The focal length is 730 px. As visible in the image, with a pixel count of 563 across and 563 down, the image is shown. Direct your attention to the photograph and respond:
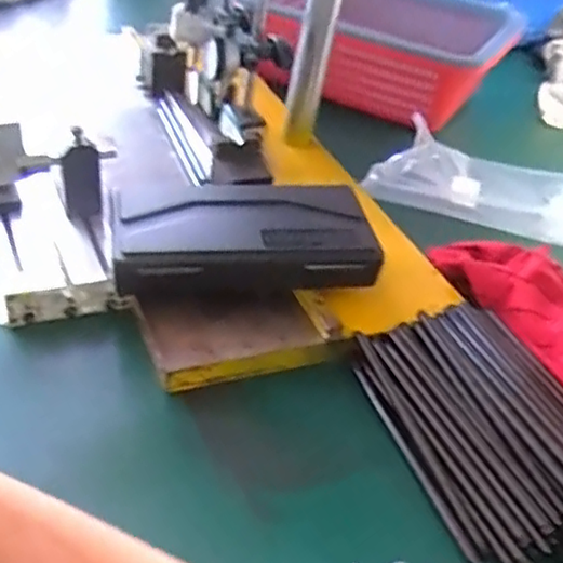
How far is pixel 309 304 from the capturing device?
1.761 feet

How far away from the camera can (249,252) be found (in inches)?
20.36

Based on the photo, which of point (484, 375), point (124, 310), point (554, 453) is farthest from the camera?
point (124, 310)

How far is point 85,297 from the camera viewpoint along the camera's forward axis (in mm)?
523

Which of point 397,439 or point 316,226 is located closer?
point 397,439

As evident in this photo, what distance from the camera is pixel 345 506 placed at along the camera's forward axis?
43.6 cm

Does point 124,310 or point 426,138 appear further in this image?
point 426,138

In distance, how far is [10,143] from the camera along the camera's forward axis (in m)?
0.528

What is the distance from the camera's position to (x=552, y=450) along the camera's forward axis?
45.2 cm

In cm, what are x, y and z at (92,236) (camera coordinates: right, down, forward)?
(-15.1, -3.6, 57.8)

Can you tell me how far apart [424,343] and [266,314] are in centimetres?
11.4

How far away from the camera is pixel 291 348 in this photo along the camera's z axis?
0.515 m

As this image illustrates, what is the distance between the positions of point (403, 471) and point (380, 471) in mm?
14

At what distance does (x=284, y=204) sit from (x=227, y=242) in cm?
7.2

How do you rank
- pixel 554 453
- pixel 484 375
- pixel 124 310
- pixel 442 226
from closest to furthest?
pixel 554 453, pixel 484 375, pixel 124 310, pixel 442 226

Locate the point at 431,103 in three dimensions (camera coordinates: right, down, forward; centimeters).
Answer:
(16.3, -19.3, 81.2)

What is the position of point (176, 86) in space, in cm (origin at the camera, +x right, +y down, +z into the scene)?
(-11.3, -21.0, 79.4)

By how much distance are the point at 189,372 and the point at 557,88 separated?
66.4cm

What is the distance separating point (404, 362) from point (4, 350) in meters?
0.280

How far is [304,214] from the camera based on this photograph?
56.9 cm

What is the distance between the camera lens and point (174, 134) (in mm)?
739

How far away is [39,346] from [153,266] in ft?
0.337
